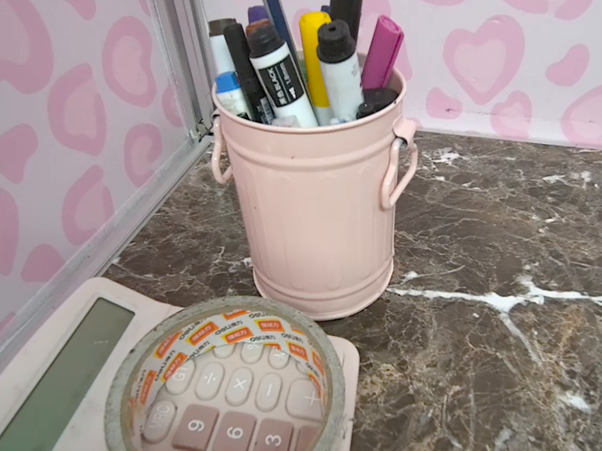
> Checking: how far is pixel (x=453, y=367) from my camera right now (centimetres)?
about 22.1 centimetres
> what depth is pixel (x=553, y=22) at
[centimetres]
about 36.2 centimetres
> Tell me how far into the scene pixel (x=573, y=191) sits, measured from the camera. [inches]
about 12.7 inches
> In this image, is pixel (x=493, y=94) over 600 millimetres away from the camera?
no
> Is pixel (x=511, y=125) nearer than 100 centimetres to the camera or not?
yes
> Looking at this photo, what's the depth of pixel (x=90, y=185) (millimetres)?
about 397 millimetres
